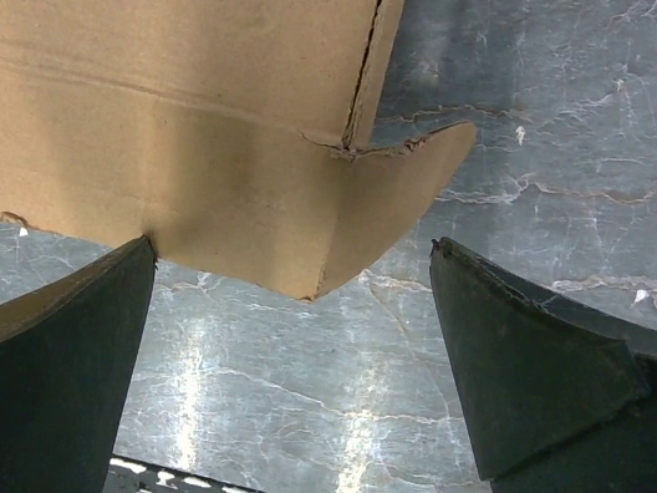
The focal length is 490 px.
Question: Quick one: lateral offset from the jaws to the neat carton located at (128, 66)?
Answer: Probably 3.9 cm to the left.

Question: How far is the neat carton located at (128, 66) in front of your fingers, counting only the gripper's forward direction?
Answer: Approx. 1.9 cm.

